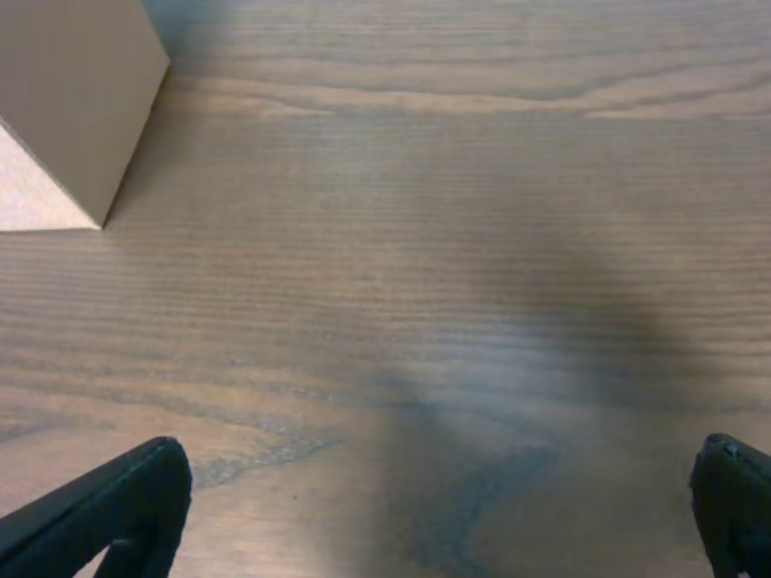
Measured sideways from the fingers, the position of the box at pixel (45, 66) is 162 mm left.
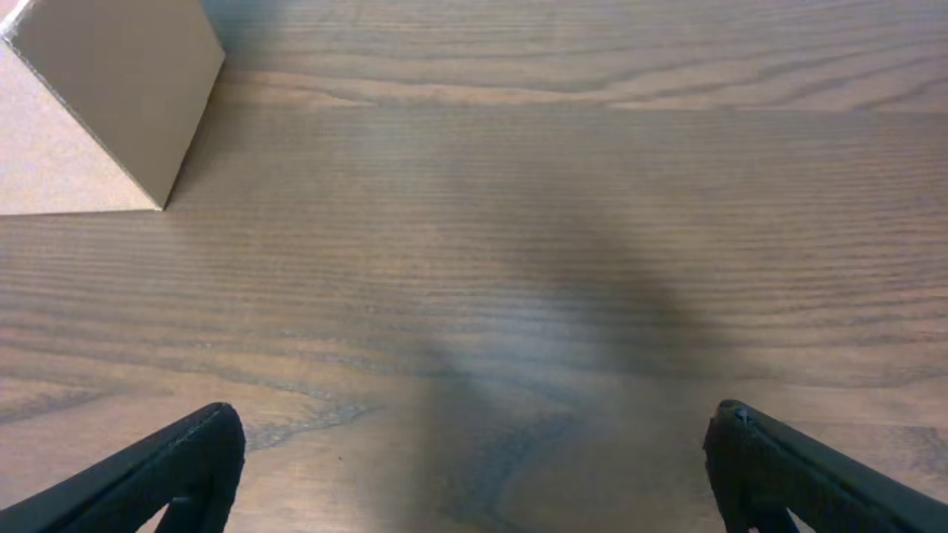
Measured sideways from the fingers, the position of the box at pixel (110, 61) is 161 mm left.
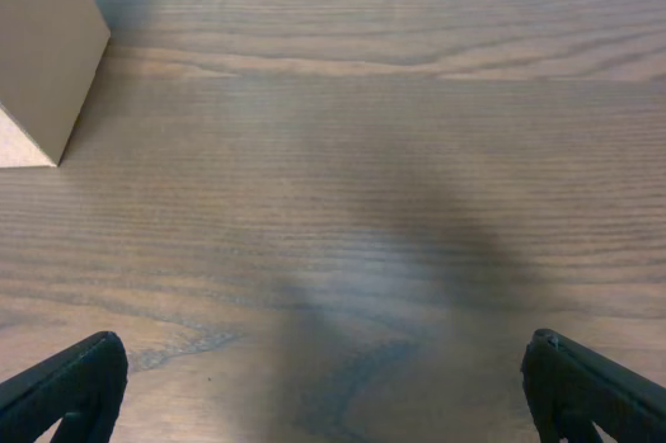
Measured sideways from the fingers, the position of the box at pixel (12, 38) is 162 mm left.
